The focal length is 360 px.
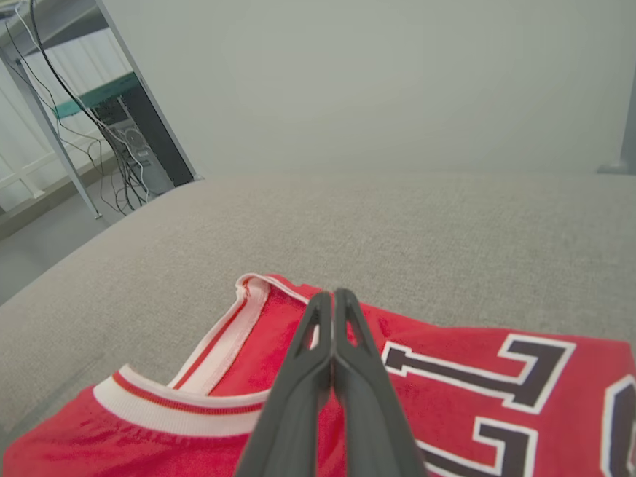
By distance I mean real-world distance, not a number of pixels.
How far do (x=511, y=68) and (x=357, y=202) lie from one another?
1.004ft

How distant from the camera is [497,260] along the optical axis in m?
0.25

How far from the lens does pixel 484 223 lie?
0.954ft

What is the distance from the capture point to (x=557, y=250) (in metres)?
0.24

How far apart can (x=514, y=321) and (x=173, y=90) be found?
846 mm

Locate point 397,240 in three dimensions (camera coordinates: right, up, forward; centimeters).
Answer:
(6.6, -0.2, 30.0)

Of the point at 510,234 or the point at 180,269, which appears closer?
the point at 510,234

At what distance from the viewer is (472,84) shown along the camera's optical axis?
512 millimetres

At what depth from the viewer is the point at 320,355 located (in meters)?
0.08

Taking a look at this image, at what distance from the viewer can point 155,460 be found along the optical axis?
5.73 inches

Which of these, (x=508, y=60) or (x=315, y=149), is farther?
(x=315, y=149)

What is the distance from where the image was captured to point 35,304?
415 millimetres

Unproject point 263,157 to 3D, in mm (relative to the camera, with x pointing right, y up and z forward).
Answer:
(-124, 182, 813)

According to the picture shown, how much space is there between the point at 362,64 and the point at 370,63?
1.4 cm

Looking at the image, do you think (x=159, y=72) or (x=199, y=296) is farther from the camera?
(x=159, y=72)

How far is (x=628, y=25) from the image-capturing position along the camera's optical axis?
1.267 ft

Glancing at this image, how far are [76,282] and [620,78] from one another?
2.307 ft

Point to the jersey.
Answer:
[504,408]
